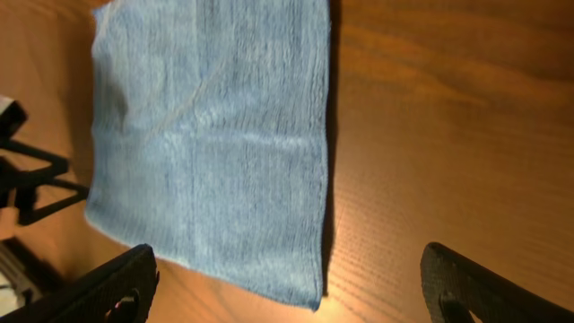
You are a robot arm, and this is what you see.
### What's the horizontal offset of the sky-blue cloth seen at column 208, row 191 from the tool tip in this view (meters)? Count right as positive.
-0.076

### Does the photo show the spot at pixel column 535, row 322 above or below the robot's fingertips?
Below

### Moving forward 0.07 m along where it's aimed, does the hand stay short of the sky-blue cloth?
Yes

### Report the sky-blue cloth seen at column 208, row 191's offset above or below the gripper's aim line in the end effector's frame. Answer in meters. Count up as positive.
-0.077

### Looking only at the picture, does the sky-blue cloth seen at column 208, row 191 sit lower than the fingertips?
No

